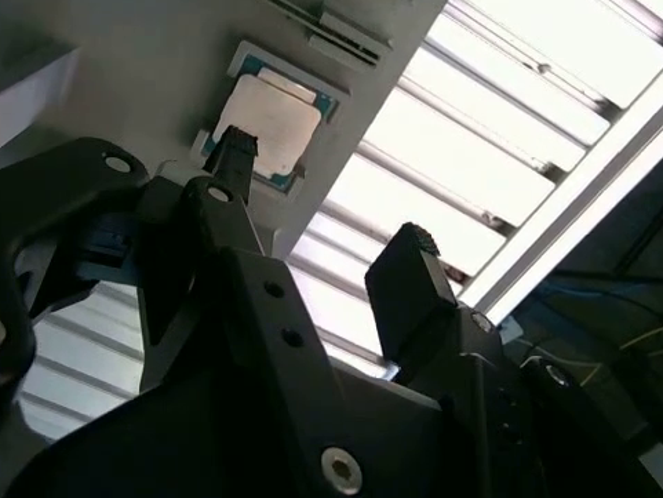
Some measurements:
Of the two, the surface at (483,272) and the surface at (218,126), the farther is the surface at (483,272).
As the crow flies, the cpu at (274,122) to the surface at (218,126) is 1 in.
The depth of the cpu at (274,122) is 10 in.
